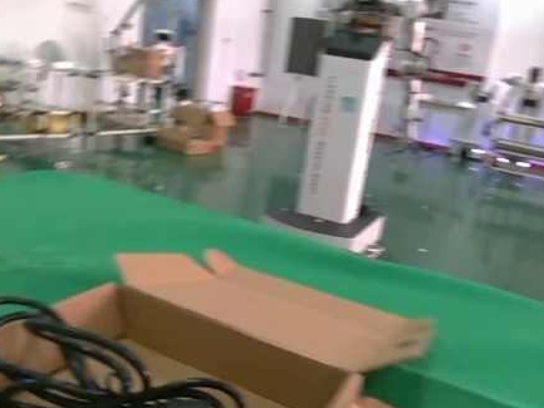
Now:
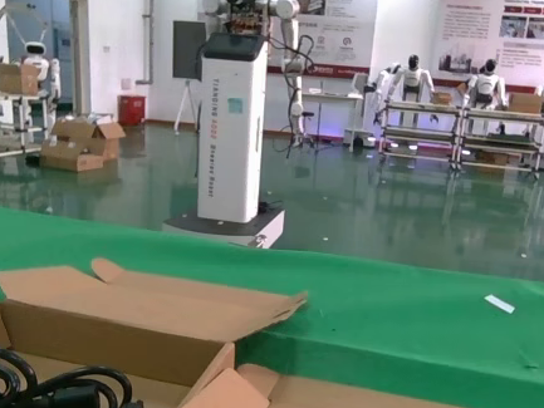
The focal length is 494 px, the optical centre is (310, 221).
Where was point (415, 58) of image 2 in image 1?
[537, 70]
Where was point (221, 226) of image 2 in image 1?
[319, 224]
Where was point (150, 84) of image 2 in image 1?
[262, 77]
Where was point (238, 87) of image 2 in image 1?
[353, 86]
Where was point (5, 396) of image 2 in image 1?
[118, 395]
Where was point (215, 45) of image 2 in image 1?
[336, 42]
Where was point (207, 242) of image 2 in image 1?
[320, 246]
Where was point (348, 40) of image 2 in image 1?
[466, 47]
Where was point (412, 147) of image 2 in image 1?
[523, 164]
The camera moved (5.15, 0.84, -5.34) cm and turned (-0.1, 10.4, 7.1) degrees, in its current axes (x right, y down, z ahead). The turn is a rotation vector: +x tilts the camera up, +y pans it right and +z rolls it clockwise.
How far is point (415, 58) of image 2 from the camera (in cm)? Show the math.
In image 1: (537, 70)
Lens distortion: small
With the camera's turn undone = (537, 70) rotated by (0.1, -10.4, -7.1) degrees = (417, 58)
Parallax in x = 417 − 415 = 2 px, too small to triangulate
Depth by eye ≈ 607.3 cm
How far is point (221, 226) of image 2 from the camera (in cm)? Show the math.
In image 1: (319, 224)
Lens distortion: small
With the camera's turn undone = (319, 224) rotated by (0.1, -10.4, -7.1) degrees = (229, 228)
Parallax in x = 229 − 221 = 8 px, too small to triangulate
Depth by eye ≈ 258.7 cm
